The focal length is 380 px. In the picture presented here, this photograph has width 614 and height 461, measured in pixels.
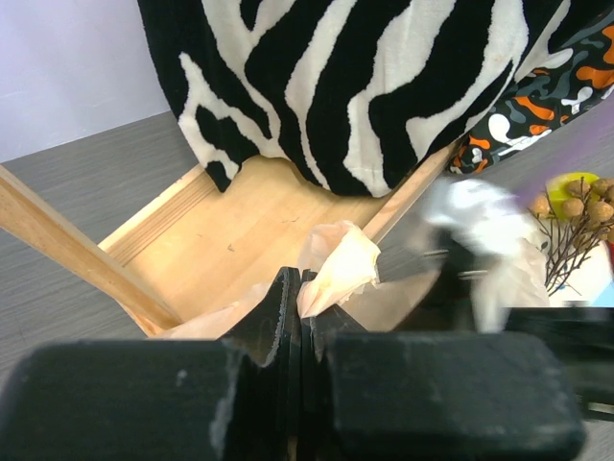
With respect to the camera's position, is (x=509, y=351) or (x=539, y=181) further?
(x=539, y=181)

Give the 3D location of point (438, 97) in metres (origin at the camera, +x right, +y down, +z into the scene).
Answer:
(0.128, -0.132, 0.367)

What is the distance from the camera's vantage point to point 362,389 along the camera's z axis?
0.031 meters

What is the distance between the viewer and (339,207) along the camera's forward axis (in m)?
0.512

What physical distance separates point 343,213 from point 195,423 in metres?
0.483

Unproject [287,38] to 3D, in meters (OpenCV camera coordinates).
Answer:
(-0.019, -0.178, 0.345)

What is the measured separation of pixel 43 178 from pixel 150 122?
0.565ft

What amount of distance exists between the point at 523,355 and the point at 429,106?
0.385 metres

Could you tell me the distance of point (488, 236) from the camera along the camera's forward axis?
0.545ft

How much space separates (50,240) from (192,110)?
222 millimetres

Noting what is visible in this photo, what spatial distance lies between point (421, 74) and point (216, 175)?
25.6 cm

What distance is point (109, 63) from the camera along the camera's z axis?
50.3 cm

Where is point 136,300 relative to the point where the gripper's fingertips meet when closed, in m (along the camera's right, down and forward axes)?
(-0.134, 0.036, 0.151)

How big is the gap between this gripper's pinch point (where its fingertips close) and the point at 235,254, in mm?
343

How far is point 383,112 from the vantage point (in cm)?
39.8

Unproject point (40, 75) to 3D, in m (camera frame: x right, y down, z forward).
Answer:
(-0.345, -0.203, 0.481)

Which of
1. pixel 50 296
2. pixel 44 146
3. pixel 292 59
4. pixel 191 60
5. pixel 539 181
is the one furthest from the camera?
pixel 44 146

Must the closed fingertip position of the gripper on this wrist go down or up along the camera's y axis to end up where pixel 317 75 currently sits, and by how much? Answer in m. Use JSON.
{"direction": "up", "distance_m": 0.171}

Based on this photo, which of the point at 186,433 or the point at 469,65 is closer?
the point at 186,433

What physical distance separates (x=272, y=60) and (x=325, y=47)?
5.8 centimetres

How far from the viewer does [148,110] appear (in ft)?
1.917

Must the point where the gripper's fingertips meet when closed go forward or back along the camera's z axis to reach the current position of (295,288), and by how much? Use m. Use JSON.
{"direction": "back", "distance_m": 0.029}

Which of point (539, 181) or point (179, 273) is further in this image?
point (539, 181)

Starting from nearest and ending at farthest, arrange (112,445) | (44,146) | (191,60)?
(112,445)
(191,60)
(44,146)

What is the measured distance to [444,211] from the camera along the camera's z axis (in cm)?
17.4

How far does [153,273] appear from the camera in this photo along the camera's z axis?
47.0 centimetres

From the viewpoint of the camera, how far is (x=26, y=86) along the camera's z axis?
48.5cm
